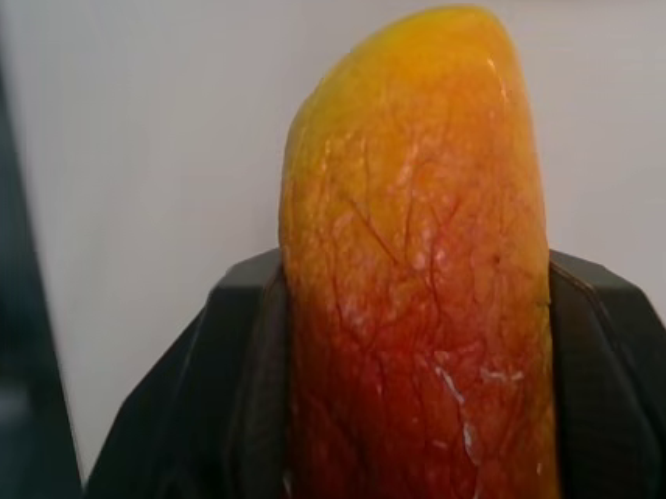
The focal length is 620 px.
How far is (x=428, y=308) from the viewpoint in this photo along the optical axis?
7.0 centimetres

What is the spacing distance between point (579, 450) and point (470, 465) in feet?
0.040

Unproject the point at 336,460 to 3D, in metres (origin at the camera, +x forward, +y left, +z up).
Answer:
(0.072, -0.001, -0.024)

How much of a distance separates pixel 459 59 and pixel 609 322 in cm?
4.0

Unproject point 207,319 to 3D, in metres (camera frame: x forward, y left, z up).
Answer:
(0.068, 0.013, -0.008)

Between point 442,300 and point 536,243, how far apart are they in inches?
0.65

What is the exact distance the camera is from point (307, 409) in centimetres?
7.5

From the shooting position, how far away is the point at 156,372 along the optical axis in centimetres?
6.6

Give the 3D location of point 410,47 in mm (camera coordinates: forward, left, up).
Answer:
(84, -11, 28)

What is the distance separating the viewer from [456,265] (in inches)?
2.84

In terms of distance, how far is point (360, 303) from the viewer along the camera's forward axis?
0.239 feet

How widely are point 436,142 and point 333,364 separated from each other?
0.099 ft

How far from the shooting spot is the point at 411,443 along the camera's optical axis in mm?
67

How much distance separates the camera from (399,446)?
0.068 meters

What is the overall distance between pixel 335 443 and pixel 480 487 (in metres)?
0.017

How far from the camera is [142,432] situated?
0.063m

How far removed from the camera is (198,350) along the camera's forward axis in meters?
0.065
